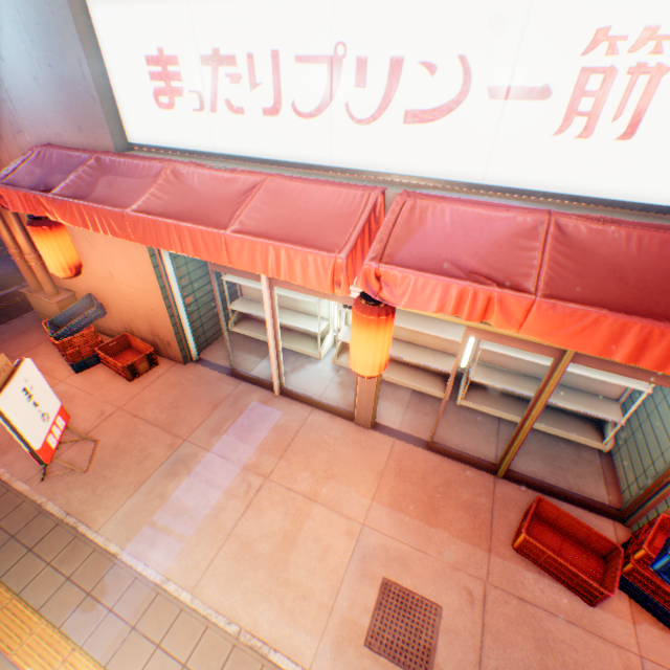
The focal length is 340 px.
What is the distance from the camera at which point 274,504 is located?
4.54 meters

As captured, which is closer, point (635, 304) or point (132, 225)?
point (635, 304)

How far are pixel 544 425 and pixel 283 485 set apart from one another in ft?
14.3

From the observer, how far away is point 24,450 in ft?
16.7

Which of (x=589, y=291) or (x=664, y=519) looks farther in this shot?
(x=664, y=519)

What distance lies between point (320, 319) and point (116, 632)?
526 centimetres

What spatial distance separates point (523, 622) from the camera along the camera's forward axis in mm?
3602

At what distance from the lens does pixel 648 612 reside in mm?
3695

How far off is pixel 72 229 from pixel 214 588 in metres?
6.01

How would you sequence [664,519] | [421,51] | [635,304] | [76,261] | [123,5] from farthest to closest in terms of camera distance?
[76,261]
[664,519]
[123,5]
[421,51]
[635,304]

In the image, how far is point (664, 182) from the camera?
259 cm

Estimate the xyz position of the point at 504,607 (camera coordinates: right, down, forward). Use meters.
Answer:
(1.87, 3.01, 3.70)

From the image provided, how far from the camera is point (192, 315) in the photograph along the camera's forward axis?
21.3 feet

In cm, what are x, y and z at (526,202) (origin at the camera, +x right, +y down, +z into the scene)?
(175, -121, 307)

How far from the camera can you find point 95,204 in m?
3.74

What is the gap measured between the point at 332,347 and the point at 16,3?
6.43 meters

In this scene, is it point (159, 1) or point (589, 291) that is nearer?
point (589, 291)

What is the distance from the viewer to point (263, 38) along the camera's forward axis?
3201 mm

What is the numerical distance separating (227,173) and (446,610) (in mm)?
5351

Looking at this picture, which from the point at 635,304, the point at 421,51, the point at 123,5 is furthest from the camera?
the point at 123,5

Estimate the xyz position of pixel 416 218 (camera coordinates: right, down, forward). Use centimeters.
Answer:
(72, -103, 296)

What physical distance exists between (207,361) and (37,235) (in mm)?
3286

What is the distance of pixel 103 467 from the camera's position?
16.1ft
